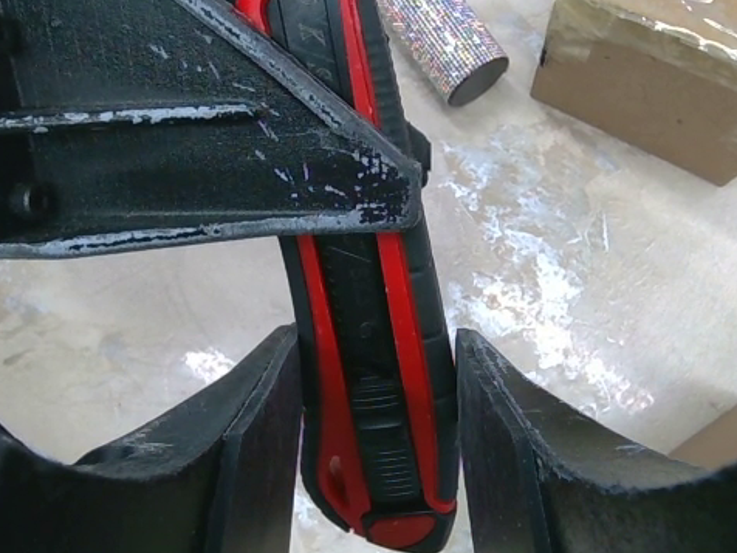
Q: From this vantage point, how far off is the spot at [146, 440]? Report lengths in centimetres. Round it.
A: ~8 centimeters
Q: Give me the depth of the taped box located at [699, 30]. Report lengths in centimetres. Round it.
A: ~22 centimeters
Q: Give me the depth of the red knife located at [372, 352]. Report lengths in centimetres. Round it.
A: ~14 centimeters
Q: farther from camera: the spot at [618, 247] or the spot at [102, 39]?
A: the spot at [618, 247]
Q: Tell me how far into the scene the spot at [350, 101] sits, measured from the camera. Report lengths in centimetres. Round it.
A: ~12 centimeters
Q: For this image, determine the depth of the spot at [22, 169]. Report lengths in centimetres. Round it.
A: ~11 centimeters
